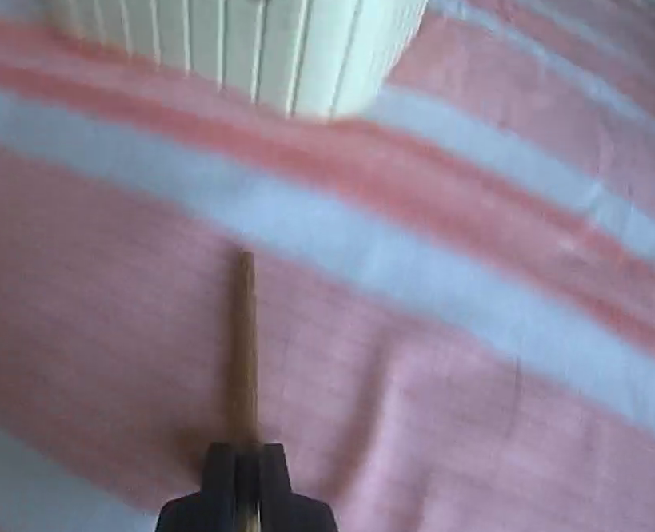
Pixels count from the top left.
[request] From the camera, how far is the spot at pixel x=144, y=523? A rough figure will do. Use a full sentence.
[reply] In this image, the depth of the spot at pixel x=144, y=523 is roughly 4 inches.
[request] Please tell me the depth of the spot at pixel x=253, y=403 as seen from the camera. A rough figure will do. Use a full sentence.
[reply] The spot at pixel x=253, y=403 appears at a camera distance of 5 inches.
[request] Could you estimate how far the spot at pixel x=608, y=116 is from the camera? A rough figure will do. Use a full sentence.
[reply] The spot at pixel x=608, y=116 lies at roughly 9 inches from the camera.
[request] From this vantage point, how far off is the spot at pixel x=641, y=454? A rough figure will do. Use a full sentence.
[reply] The depth of the spot at pixel x=641, y=454 is 6 inches.
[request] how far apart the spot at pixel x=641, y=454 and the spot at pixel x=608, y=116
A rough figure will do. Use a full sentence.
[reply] The distance from the spot at pixel x=641, y=454 to the spot at pixel x=608, y=116 is 7 inches.
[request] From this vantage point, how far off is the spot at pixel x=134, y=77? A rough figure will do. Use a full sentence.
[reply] Measured from the camera, the spot at pixel x=134, y=77 is 7 inches away.
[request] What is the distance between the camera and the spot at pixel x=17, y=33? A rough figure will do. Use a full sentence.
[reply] The spot at pixel x=17, y=33 sits 7 inches from the camera.
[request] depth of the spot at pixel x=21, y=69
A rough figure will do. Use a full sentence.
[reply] The spot at pixel x=21, y=69 appears at a camera distance of 7 inches.
